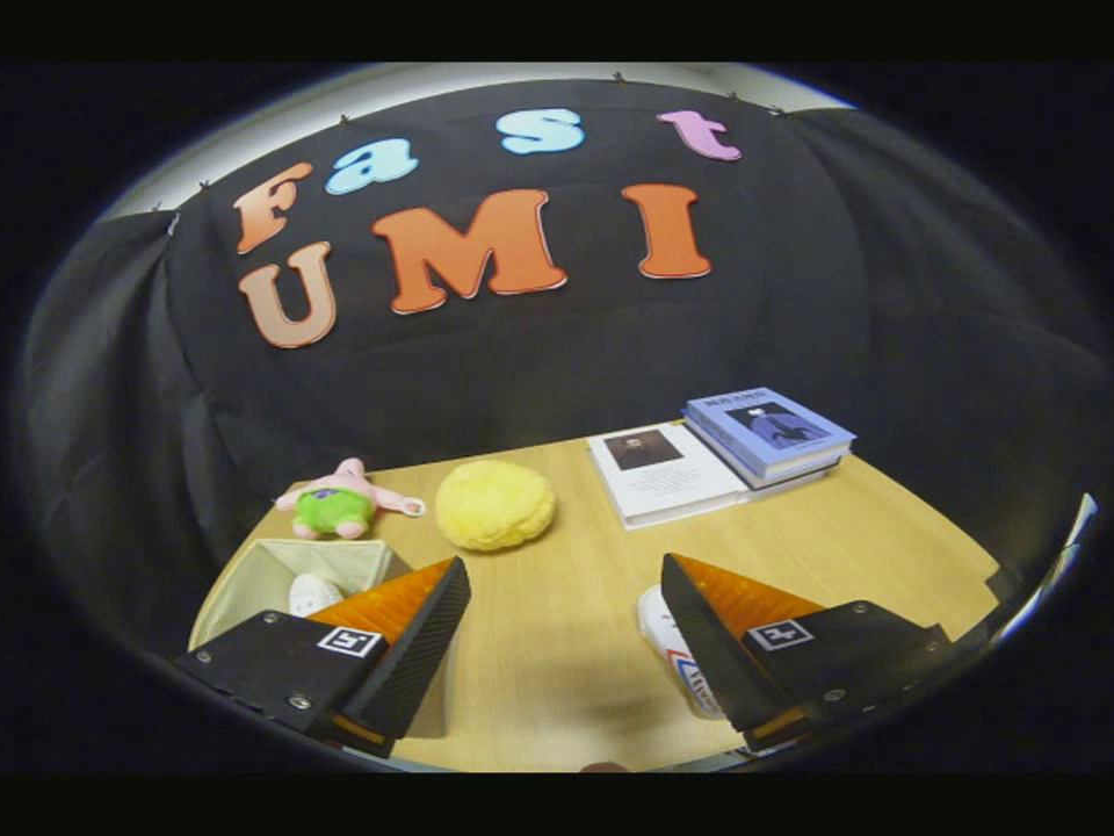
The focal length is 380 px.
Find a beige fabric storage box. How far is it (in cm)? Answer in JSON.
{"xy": [274, 567], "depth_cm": 30.3}
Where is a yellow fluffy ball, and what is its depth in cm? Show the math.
Location: (494, 504)
Edges: (434, 516), (553, 492)
Apparent span = sqrt((553 - 434)^2 + (516 - 492)^2) = 121 px
Actual span: about 15.8 cm
Depth = focal length * actual span / apparent span = 380 * 15.8 / 121 = 49.6 cm
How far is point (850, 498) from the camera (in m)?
0.457
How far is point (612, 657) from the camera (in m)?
0.304
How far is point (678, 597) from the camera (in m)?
0.126
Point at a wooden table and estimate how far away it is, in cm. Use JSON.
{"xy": [554, 650], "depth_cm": 32.3}
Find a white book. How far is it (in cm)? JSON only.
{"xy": [663, 471], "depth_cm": 58.2}
